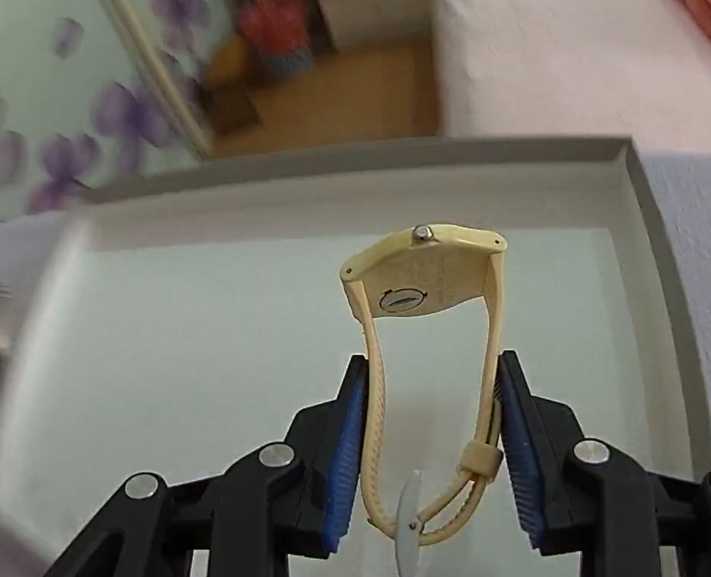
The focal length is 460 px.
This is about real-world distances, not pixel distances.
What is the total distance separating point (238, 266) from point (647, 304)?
192 millimetres

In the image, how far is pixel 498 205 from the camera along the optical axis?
0.206 meters

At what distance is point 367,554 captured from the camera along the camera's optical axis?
14.7cm

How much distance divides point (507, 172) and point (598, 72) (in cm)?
68.3

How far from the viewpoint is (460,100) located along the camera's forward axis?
0.744 m

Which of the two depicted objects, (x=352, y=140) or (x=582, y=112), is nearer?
(x=582, y=112)

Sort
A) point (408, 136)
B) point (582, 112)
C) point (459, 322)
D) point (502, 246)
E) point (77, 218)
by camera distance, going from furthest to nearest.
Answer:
point (408, 136) → point (582, 112) → point (77, 218) → point (459, 322) → point (502, 246)

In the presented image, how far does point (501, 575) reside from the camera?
13.0cm

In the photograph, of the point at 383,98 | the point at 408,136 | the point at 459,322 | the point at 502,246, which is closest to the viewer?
the point at 502,246

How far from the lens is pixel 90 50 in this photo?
1.008m

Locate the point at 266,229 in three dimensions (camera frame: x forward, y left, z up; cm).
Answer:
(24.0, 4.8, 3.0)

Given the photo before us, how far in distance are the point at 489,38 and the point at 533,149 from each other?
30.71 inches

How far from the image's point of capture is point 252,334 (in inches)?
8.25

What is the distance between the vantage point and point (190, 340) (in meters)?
0.218

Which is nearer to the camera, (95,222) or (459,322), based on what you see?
(459,322)

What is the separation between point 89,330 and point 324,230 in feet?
0.516

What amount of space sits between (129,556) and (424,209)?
0.630 ft

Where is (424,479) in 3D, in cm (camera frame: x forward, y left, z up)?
(15.6, -2.3, -7.0)

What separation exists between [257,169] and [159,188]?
0.236 ft

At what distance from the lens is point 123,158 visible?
119.8 centimetres

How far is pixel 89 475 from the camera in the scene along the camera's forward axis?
19.5cm

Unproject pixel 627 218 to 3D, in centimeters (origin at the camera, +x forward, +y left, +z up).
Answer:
(17.5, -11.9, 3.0)

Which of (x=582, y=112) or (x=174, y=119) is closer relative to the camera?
(x=582, y=112)
